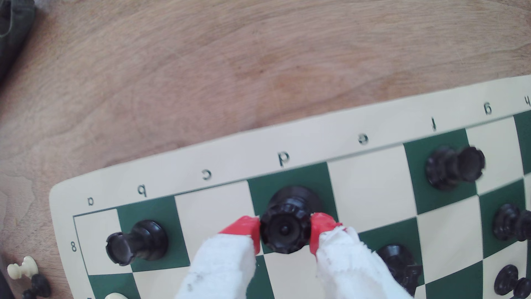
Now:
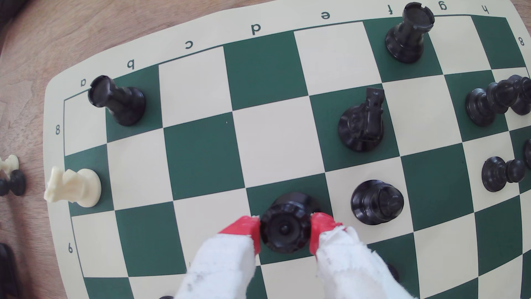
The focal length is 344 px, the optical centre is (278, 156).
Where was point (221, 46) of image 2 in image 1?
[246, 181]
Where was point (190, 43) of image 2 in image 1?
[208, 173]
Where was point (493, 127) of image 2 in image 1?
[515, 240]
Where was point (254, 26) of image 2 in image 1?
[281, 155]
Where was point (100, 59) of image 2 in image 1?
[104, 177]
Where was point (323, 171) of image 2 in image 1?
out of view
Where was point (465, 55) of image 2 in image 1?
[503, 169]
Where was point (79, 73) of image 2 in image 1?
[83, 189]
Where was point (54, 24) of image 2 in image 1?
[43, 113]
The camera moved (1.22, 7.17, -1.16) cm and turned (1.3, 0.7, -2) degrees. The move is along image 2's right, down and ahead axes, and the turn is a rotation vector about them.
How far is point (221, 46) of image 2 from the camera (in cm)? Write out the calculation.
Match in image 1: (246, 181)
Lens distortion: too large to triangulate
Depth ≈ 16.9 cm
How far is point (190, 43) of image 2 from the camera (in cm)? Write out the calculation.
Match in image 1: (208, 173)
Lens distortion: too large to triangulate
Depth ≈ 17.1 cm
